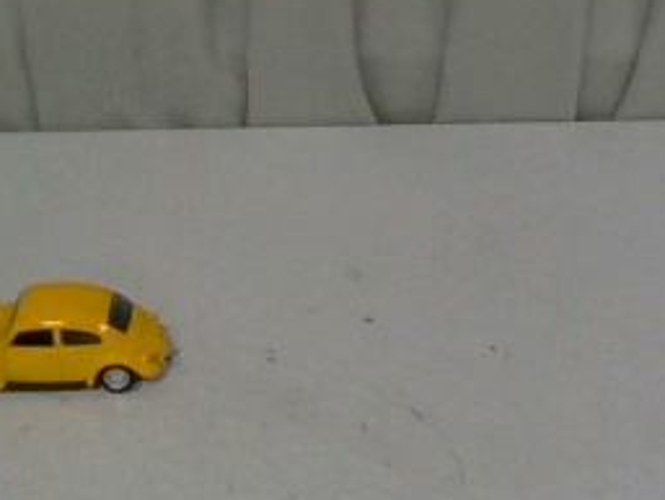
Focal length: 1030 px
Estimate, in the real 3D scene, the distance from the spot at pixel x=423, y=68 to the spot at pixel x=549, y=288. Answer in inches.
Approximately 5.9 in.
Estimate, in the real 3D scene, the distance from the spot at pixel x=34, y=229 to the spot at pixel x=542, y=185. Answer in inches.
Approximately 12.9 in.
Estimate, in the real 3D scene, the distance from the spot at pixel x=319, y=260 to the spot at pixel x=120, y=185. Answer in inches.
Approximately 5.8 in.
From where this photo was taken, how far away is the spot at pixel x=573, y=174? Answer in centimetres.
The camera is 69.2 cm from the spot at pixel x=573, y=174.
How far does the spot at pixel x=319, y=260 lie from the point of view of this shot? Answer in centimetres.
The spot at pixel x=319, y=260 sits about 61.0 cm away.
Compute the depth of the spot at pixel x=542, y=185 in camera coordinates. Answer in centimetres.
Maybe 68.5 cm.
